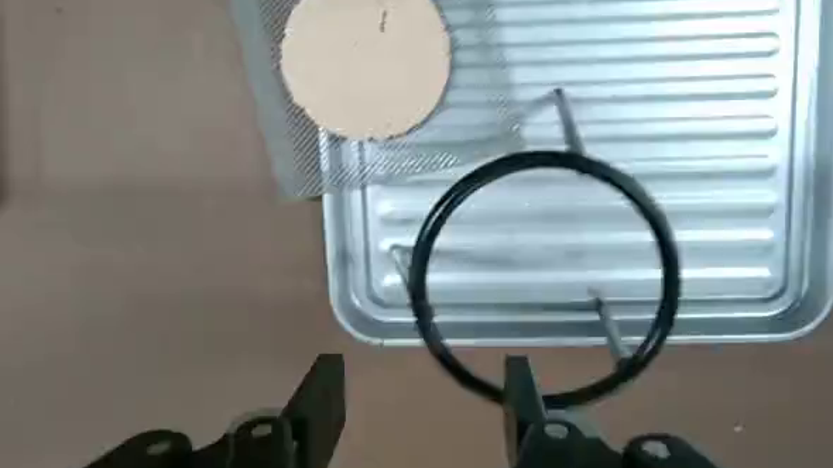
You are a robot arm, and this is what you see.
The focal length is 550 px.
How far off is the ridged silver tray at column 789, row 140 from the hand's fingertips (centimeters)? Digits only. Answer: 22.7
